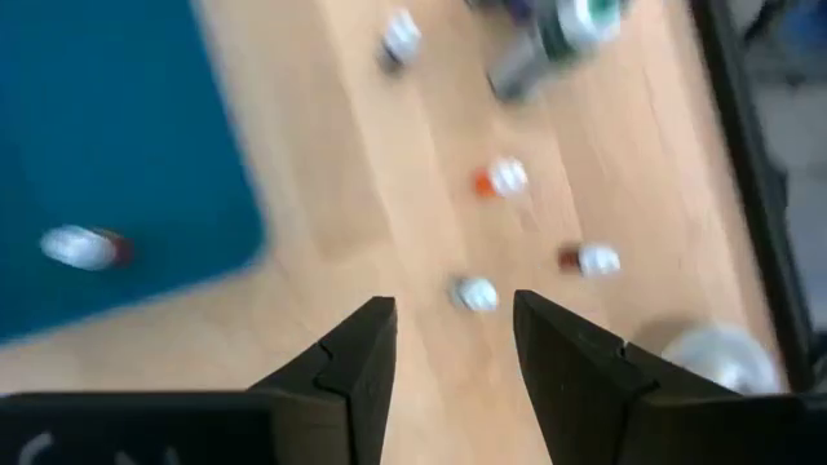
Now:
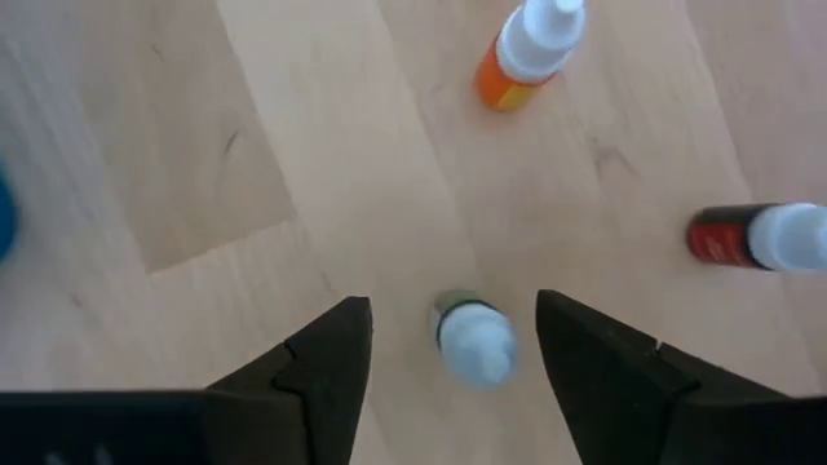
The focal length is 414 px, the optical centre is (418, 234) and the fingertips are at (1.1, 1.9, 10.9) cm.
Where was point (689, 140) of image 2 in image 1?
[560, 214]
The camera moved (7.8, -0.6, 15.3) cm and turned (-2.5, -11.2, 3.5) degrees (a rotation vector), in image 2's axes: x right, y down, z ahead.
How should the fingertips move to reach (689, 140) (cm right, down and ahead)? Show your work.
Match in image 1: (560, 214)
Lens distortion: small
Corrected for the turn = (560, 214) rotated by (2.5, 11.2, -3.5) degrees = (657, 181)
Disparity in y = 181 − 140 = 41 px
Pixels from centre = 181 − 234 = -53 px
Depth = (focal length × move down − pixels from centre × move ahead) ÷ disparity = (414 × (-0.6) − (-53) × 15.3) ÷ 41 = (-248.4 − (-810.9)) ÷ 41 = 562.5 ÷ 41 = 13.7 cm
Right of the camera ≈ 9.1 cm
Down from the camera ≈ -3.2 cm
From the fingertips = (right, down, depth) − fingertips = (9.1, -3.2, 13.7) − (1.1, 1.9, 10.9) = (8.0, -5.1, 2.8) cm
Between the fingers? no
